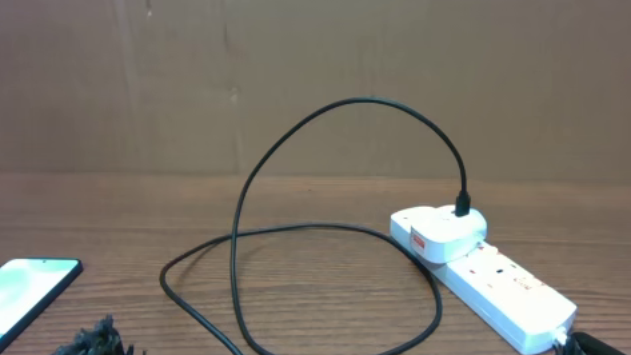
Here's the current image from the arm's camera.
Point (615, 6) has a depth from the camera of 512 millimeters.
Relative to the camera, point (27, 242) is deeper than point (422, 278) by 91 millimeters.
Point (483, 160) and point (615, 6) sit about 248 millimeters from each other.
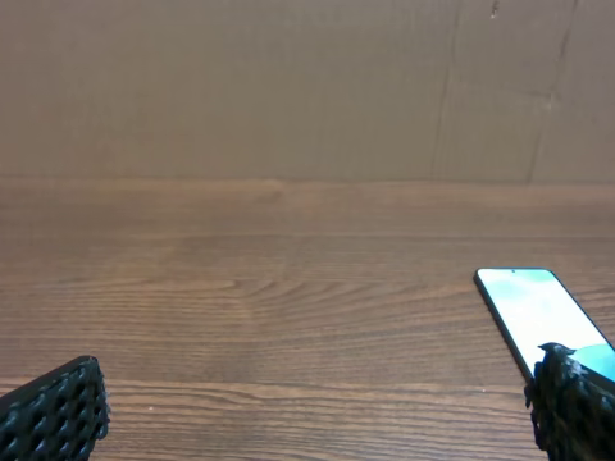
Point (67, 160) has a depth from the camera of 618 millimeters.
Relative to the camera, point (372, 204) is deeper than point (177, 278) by 142 millimeters.
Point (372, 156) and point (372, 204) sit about 92 millimeters from each other.
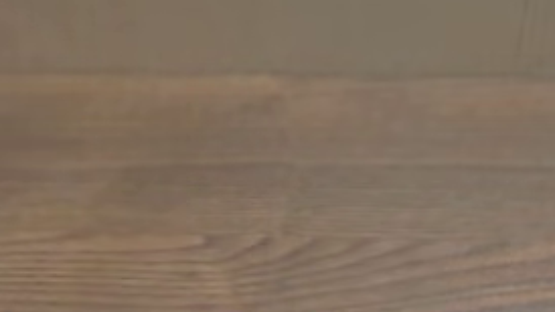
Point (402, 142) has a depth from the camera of 504 millimeters.
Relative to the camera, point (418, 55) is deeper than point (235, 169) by 133 millimeters.
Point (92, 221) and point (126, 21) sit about 251 millimeters from each other.
